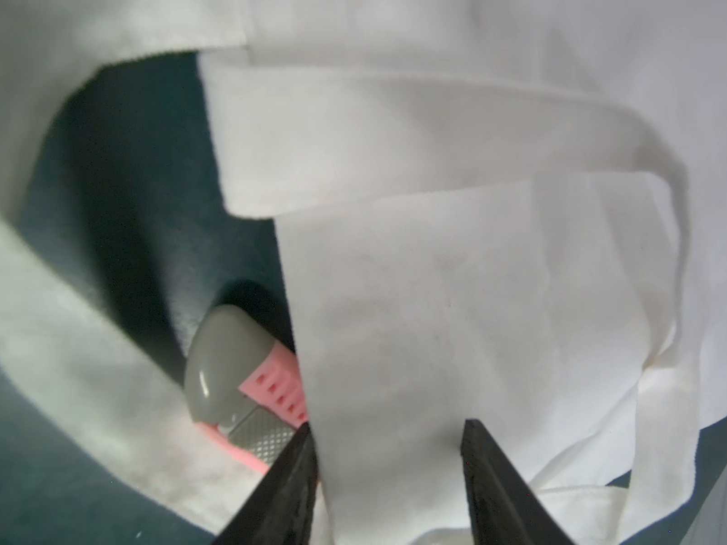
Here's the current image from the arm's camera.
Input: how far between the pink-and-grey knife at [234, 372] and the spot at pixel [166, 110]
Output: About 70 mm
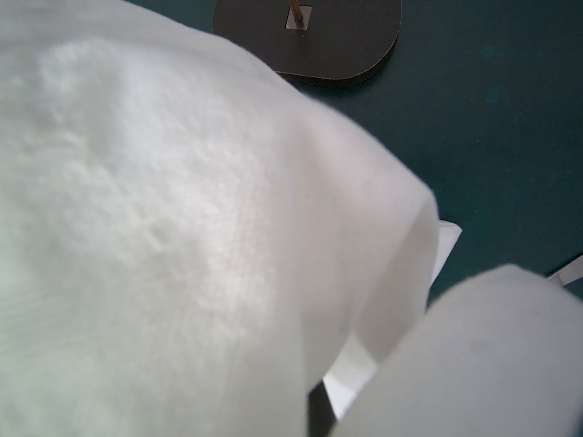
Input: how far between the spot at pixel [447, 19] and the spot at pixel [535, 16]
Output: About 78 mm
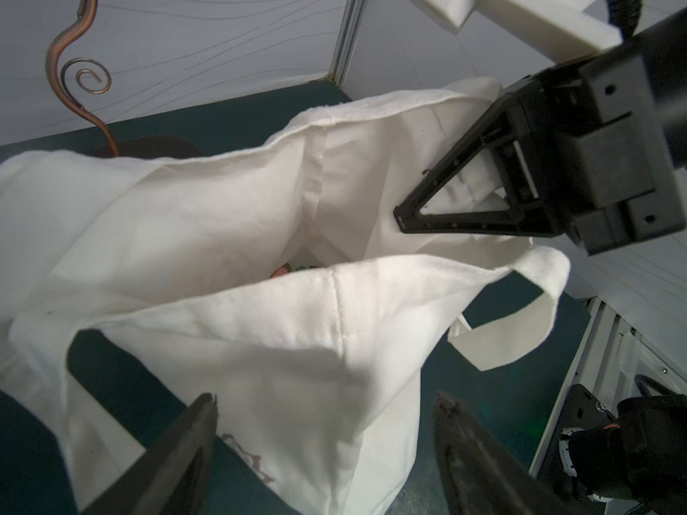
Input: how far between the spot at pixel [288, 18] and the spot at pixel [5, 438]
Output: About 677 mm
